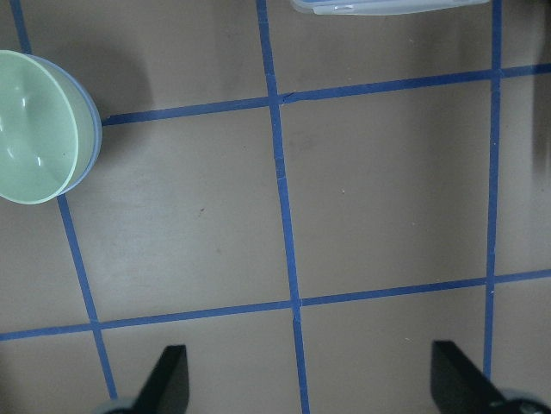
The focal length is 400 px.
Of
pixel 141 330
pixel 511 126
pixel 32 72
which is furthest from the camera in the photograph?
pixel 141 330

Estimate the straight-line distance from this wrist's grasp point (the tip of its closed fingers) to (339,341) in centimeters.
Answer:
37.0

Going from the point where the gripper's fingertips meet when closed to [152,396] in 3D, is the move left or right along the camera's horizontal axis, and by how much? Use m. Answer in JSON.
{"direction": "left", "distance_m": 0.047}

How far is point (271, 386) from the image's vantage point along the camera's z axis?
521mm

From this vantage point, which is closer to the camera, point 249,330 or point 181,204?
point 181,204

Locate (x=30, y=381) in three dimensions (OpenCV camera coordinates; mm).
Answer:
(-317, 224, 510)

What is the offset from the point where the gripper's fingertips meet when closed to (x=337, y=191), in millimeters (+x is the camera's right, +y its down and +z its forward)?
(57, -76, 294)

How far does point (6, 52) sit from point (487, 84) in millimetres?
465

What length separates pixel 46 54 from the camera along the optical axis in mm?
412

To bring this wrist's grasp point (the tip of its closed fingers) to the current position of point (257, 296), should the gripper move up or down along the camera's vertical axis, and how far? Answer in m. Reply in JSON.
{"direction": "down", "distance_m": 0.051}

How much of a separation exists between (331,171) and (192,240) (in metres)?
0.178

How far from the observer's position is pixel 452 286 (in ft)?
1.609

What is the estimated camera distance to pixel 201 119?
0.431 meters

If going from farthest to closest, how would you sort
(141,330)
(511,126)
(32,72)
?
1. (141,330)
2. (511,126)
3. (32,72)

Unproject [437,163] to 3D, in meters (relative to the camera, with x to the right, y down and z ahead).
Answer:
(0.179, -0.049, 0.448)

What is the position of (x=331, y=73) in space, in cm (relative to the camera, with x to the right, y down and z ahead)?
(5.6, -14.0, 42.1)

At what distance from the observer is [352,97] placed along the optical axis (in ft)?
1.400

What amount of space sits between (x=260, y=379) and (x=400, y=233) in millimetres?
259

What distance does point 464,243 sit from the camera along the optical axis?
47.5 centimetres

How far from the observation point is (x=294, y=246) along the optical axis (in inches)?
18.55

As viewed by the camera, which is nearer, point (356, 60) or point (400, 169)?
point (356, 60)

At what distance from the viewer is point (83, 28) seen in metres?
0.405

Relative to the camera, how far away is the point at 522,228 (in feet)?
1.551

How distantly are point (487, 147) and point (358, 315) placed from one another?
247 millimetres

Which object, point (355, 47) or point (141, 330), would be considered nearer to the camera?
point (355, 47)

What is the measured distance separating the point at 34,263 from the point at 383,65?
453 millimetres

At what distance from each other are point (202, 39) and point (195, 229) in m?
0.205
